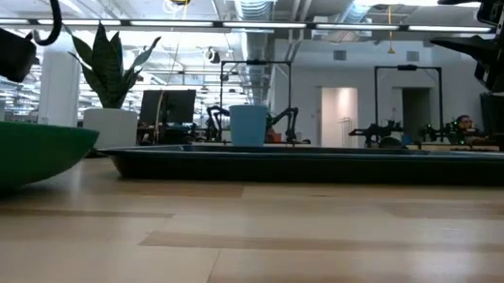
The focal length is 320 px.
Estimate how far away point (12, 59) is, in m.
0.312
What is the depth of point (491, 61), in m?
0.381
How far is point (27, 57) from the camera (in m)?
0.326
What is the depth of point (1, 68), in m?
0.326
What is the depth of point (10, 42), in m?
0.316
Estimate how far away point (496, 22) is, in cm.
42.7
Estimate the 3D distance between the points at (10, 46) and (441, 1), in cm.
47.5
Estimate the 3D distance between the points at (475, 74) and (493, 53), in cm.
7.5
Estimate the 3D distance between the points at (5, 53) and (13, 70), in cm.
2.2
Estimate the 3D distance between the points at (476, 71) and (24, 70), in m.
0.566
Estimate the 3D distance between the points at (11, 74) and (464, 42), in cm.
53.6
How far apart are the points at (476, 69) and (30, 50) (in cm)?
55.5
